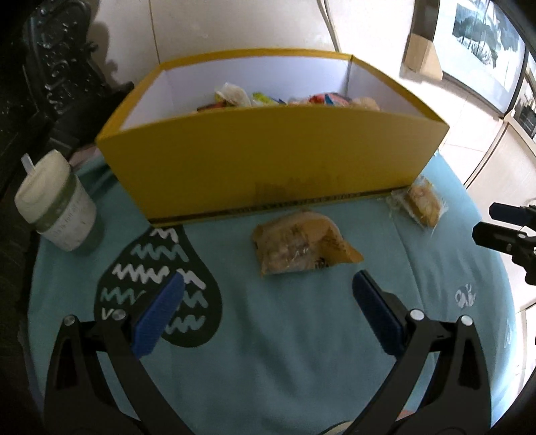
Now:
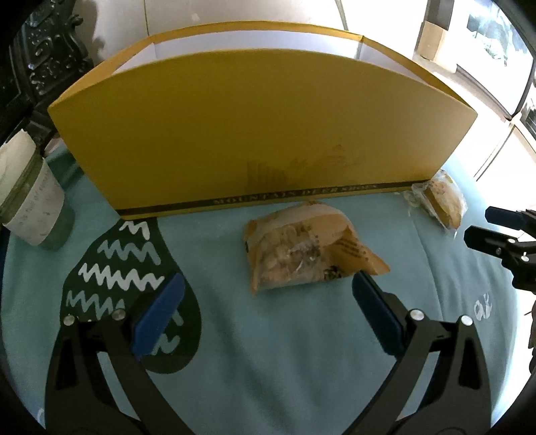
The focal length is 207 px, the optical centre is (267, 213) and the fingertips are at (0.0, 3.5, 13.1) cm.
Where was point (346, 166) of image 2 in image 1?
[334, 180]
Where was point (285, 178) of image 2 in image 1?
[285, 191]
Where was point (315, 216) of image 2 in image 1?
[305, 221]
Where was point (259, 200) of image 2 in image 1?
[265, 209]
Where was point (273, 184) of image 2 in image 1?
[275, 196]
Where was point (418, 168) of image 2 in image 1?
[397, 177]
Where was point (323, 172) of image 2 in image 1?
[315, 186]
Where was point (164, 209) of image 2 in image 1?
[188, 218]
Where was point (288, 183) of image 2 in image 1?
[287, 195]
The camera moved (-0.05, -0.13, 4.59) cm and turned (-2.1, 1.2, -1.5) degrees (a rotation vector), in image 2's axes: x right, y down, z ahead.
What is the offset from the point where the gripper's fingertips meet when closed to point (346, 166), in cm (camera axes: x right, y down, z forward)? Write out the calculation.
Same point in image 1: (334, 180)
Lens distortion: too large to triangulate
Estimated depth ≈ 14.0 cm
Right of the camera ≈ 5.8 cm
Down from the camera ≈ -3.4 cm
From the fingertips = (right, down, depth) − fingertips = (5.8, -3.4, 14.0) − (0.0, 3.5, 13.1) = (5.8, -6.9, 0.9) cm
Between the fingers? no
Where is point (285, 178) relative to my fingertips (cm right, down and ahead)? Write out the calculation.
Same point in image 1: (285, 191)
Lens distortion: small
With the camera's turn undone = (285, 191) rotated by (2.1, -1.2, 1.5) degrees = (281, 184)
Disparity in y = 184 − 178 = 6 px, too small to triangulate
Estimated depth ≈ 14.2 cm
Right of the camera = (x − centre x) × depth ÷ focal length = (285 − 267) × 14.2 ÷ 207 = 1.2 cm
Down from the camera = (y − centre y) × depth ÷ focal length = (178 − 213) × 14.2 ÷ 207 = -2.4 cm
From the fingertips = (right, down, depth) − fingertips = (1.2, -2.4, 14.2) − (0.0, 3.5, 13.1) = (1.2, -5.9, 1.1) cm
Between the fingers? no
